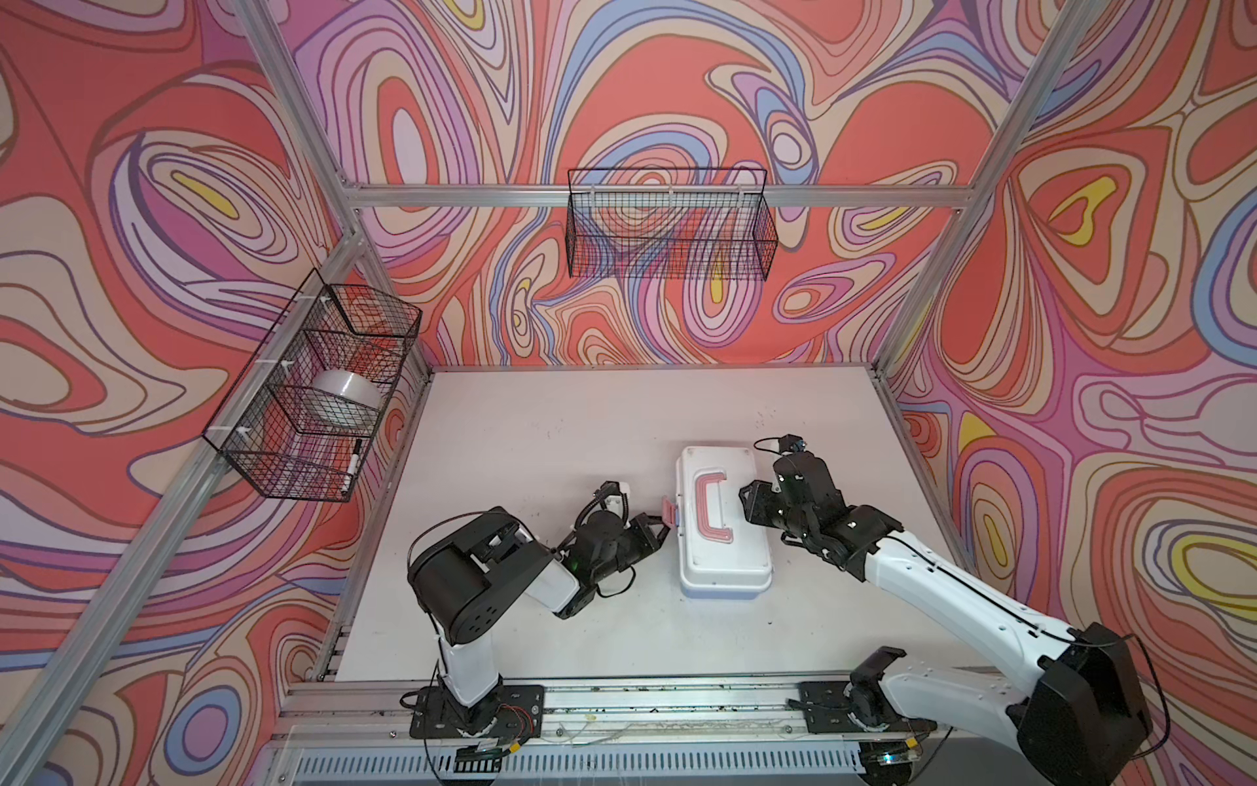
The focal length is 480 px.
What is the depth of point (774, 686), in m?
0.784
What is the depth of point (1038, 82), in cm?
77.5
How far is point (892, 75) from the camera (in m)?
0.805
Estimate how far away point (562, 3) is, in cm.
73.7
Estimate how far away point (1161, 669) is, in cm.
60.8
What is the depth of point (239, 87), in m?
0.701
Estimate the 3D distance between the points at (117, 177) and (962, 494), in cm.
139.0
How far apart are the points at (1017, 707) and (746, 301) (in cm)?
88.3
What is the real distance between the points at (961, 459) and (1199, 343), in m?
0.452
